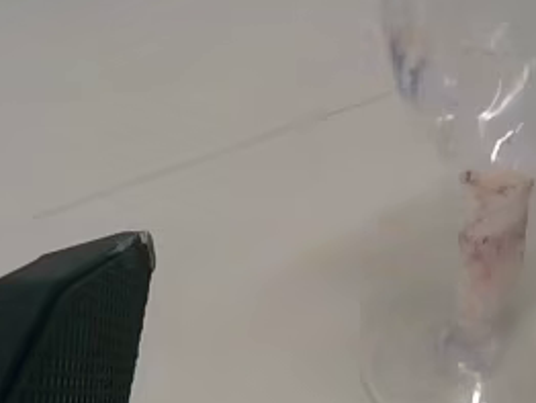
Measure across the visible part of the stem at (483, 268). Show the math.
Real size ~ 1.8 cm
Edge pixels: (461, 267), (520, 271)
Size in pixels = sqrt((520 - 461)**2 + (271 - 267)**2) = 59 px
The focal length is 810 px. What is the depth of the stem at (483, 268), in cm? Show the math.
Depth = focal length * real size / size in pixels = 810 * 1.8 / 59 = 24.7 cm
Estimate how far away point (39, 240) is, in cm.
29.6
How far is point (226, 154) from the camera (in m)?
0.347
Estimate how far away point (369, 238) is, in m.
0.307
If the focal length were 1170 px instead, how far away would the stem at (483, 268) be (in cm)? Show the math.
Depth = focal length * real size / size in pixels = 1170 * 1.8 / 59 = 35.7 cm
